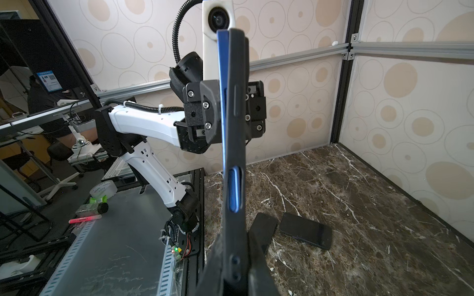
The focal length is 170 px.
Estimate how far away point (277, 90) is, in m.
0.745
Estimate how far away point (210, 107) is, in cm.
19.2
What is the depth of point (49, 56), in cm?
62.2
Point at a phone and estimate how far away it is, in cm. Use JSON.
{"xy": [306, 230], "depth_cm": 51.6}
